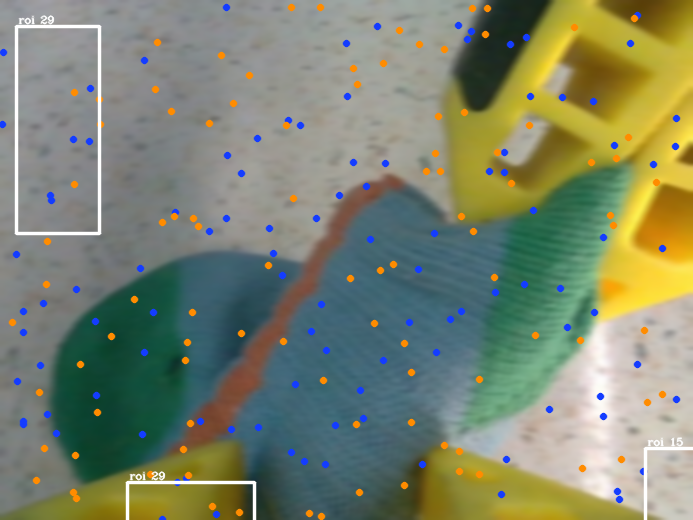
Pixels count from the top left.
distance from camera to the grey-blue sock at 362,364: 84 mm
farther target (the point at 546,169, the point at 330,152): the point at 330,152
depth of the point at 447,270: 80 mm
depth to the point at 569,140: 75 mm
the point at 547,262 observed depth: 74 mm
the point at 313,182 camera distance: 175 mm
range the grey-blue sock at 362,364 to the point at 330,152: 106 mm
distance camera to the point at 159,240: 172 mm
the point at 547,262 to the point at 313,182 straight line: 111 mm
